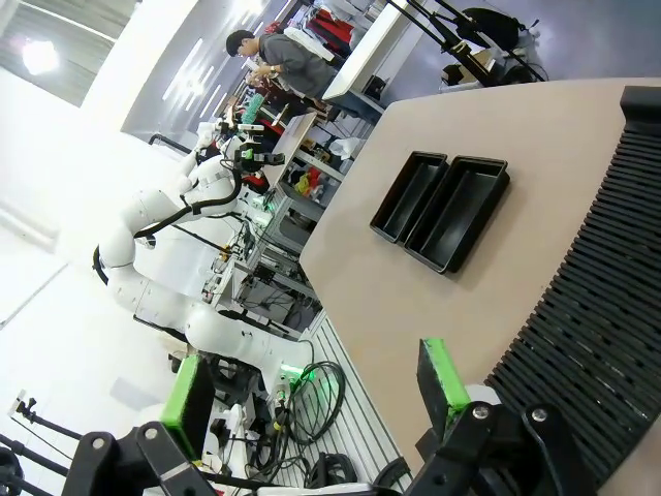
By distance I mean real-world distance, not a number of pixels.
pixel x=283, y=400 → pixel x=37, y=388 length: 8.3 feet.
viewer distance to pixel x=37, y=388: 7.2 feet.
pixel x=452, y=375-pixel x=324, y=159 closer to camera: Pixel x=452, y=375.
